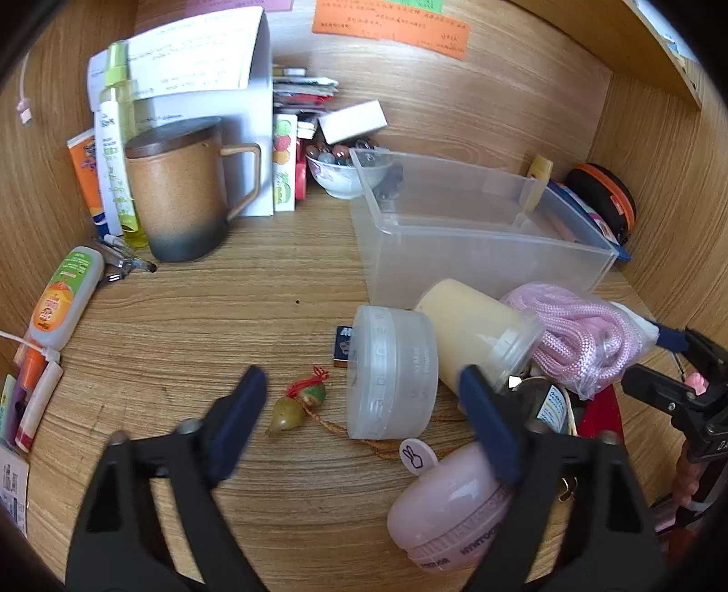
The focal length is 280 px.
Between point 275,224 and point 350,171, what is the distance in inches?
3.75

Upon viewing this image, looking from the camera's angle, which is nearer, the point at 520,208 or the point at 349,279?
the point at 349,279

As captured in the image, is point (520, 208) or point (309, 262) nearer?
point (309, 262)

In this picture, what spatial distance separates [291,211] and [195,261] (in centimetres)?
12.2

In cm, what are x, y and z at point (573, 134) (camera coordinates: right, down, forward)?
(38.6, -29.6, 34.4)

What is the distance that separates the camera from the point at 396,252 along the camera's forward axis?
167mm

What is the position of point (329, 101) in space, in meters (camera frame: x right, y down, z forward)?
(-0.047, -0.254, 0.303)

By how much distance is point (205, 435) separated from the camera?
0.204 ft

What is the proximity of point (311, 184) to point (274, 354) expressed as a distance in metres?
0.262

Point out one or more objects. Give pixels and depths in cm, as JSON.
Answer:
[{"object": "brown lidded mug", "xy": [182, 196], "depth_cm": 17.2}, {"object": "pink rounded case", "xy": [450, 510], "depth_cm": 6.7}, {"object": "cream-coloured jar", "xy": [472, 328], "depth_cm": 14.0}, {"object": "small gourd charm", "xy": [296, 405], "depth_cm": 13.9}, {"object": "frosted round jar", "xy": [391, 374], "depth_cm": 10.3}, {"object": "wooden desk", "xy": [205, 319], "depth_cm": 17.6}]

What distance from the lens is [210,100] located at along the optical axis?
0.180 meters

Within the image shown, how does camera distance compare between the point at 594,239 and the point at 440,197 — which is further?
the point at 440,197

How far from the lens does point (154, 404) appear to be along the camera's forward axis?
124 mm

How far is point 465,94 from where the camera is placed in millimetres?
309

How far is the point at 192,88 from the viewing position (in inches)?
5.52

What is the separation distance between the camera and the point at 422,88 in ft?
0.992

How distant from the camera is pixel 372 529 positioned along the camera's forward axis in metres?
0.100

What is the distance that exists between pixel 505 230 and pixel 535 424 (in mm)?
327
